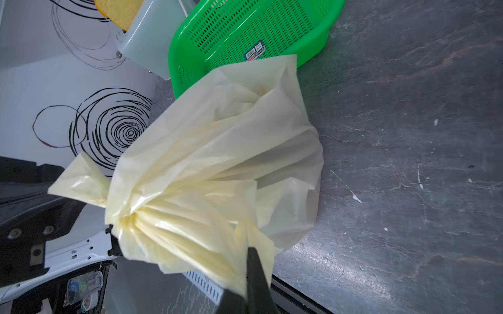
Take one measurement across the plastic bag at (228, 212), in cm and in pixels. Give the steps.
Real size ≈ 13.9 cm
Edges: (164, 111), (270, 279)
Apparent size = sqrt((270 - 164)^2 + (279 - 111)^2) = 199 px
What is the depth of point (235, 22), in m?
0.451
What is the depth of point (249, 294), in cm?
6.4
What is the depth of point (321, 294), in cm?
31.1
